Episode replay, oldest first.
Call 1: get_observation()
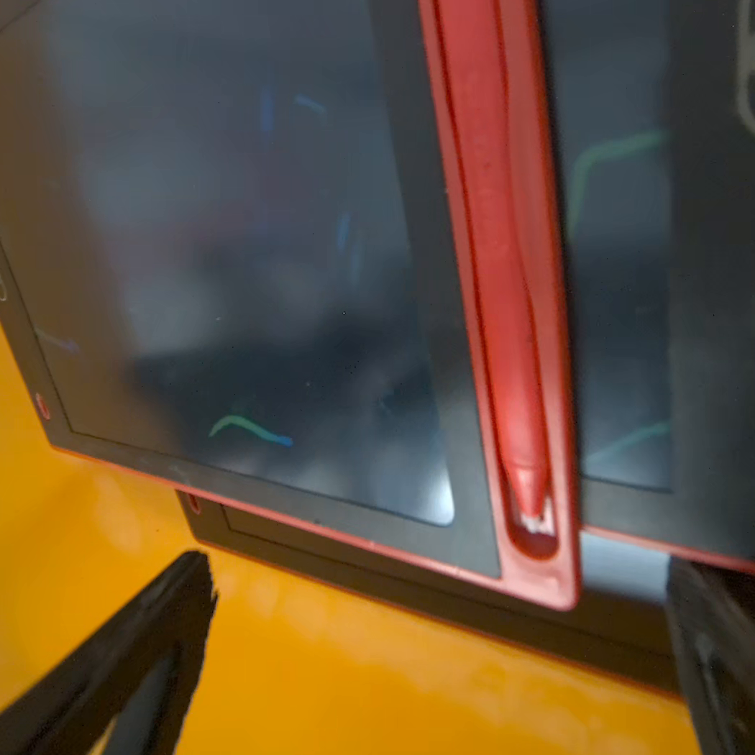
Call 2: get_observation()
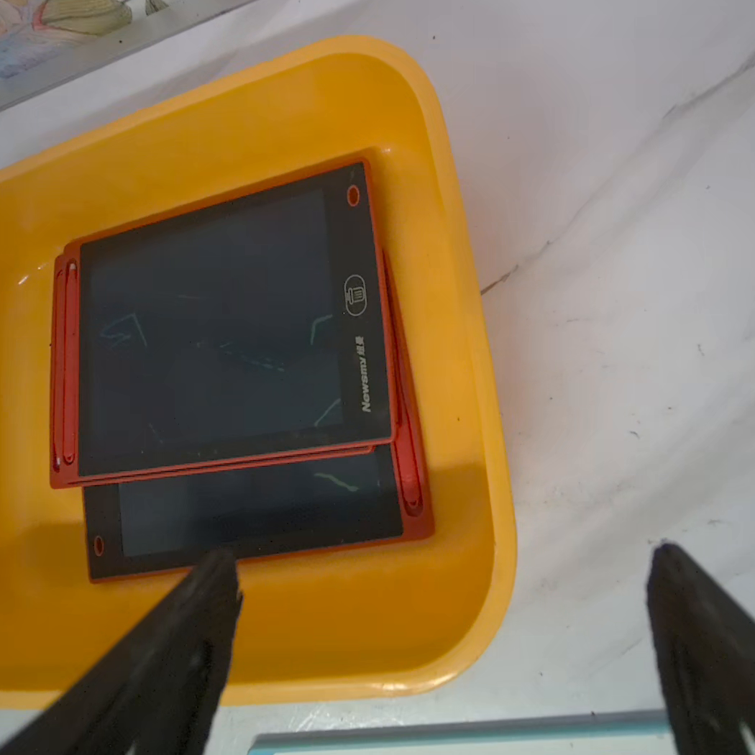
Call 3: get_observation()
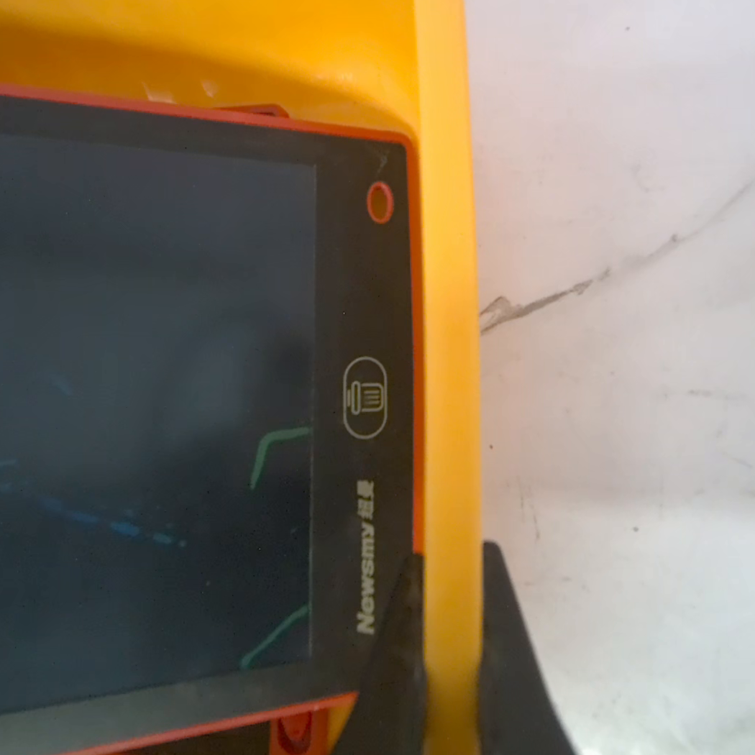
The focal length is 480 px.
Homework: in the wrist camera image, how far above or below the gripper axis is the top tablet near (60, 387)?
0.032 meters up
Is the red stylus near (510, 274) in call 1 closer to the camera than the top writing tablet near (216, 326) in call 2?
yes
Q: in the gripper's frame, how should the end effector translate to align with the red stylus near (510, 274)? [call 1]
0.011 meters to the right / 0.059 meters up
